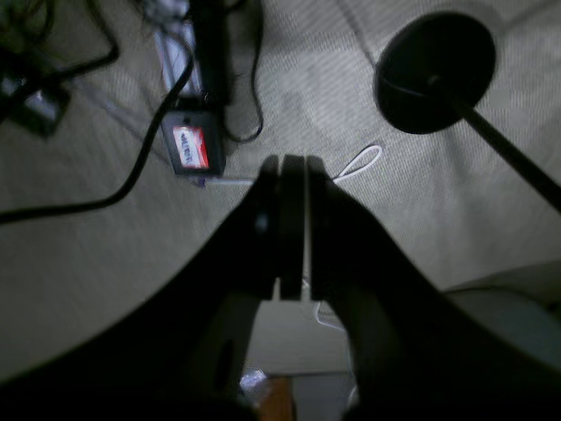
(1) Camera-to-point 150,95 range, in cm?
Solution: 65.4
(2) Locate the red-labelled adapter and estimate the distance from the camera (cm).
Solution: 192,147, 62.9 centimeters
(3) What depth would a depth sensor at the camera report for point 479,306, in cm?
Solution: 104.1
